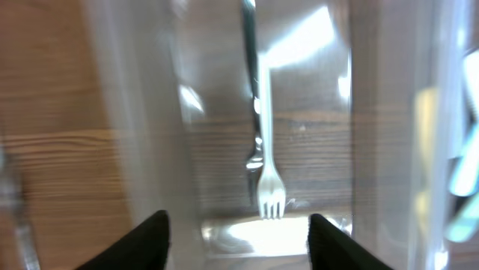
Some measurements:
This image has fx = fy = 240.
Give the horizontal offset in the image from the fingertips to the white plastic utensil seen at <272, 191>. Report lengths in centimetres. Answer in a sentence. I'd say 3.3 cm right.
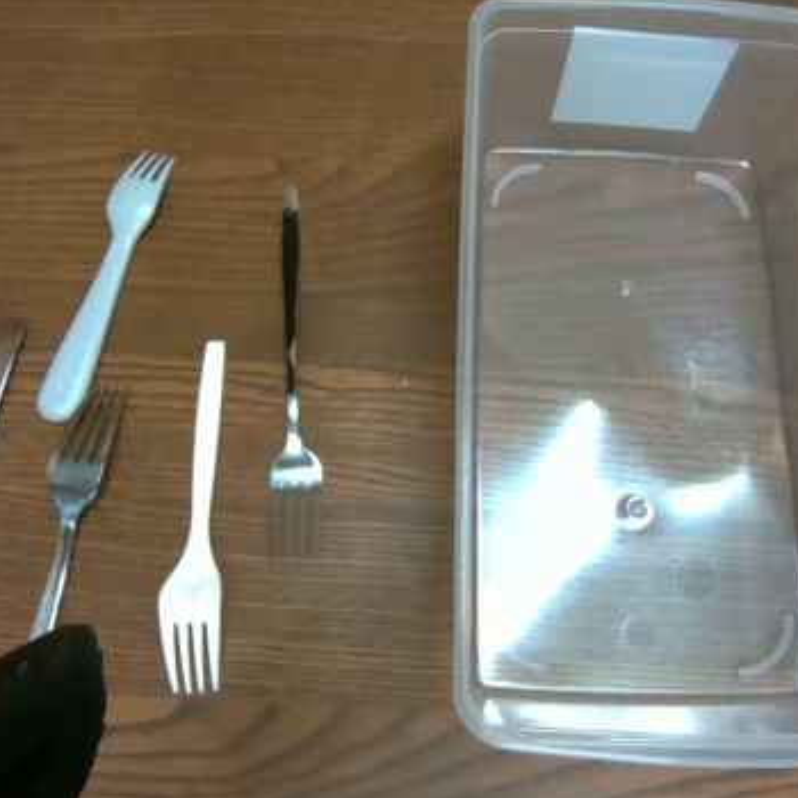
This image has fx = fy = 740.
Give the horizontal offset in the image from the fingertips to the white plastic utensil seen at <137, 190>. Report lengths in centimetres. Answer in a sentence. I'd say 17.7 cm left.
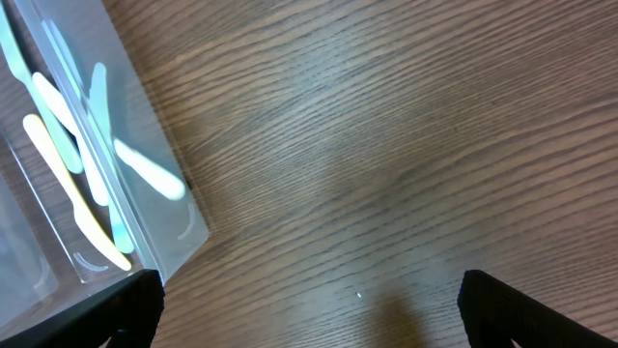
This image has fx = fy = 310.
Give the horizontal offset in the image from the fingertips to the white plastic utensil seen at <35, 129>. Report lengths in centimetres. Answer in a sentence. I'd say 26.0 cm left.
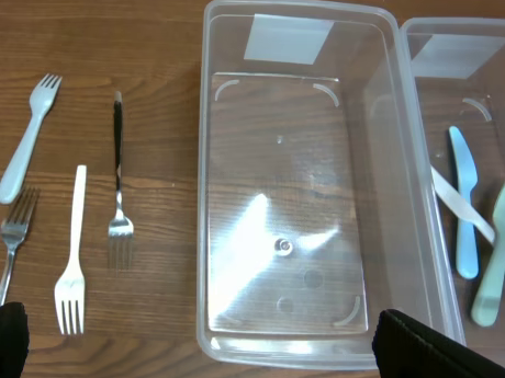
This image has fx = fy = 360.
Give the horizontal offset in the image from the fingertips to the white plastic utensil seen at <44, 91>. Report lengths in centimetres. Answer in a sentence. I'd say 17.8 cm left.
